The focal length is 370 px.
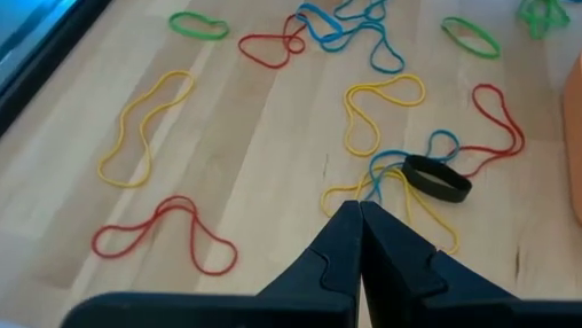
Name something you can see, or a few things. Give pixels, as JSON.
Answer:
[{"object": "black band", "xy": [434, 180]}]

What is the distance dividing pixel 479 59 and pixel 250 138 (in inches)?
10.29

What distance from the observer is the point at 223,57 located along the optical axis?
16.19 inches

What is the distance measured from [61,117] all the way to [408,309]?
41.2 centimetres

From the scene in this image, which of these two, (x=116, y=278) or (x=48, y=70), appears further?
(x=48, y=70)

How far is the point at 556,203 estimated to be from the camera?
300 mm

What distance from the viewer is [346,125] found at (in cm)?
35.5

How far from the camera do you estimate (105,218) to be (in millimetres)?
323

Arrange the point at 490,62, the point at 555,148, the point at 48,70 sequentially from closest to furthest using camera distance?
the point at 555,148
the point at 490,62
the point at 48,70

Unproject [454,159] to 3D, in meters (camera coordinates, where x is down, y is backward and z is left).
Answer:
(-0.004, -0.328, -0.148)

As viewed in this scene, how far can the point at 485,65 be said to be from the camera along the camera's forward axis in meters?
0.382

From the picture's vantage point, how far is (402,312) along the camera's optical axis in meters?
0.064

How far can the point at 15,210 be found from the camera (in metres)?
0.332

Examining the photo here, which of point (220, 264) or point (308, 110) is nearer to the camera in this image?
point (220, 264)

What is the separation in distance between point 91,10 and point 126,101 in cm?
15.2

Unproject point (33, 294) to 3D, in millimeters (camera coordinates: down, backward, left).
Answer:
(99, -294, 195)

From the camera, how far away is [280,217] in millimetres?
312

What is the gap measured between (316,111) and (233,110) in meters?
0.083
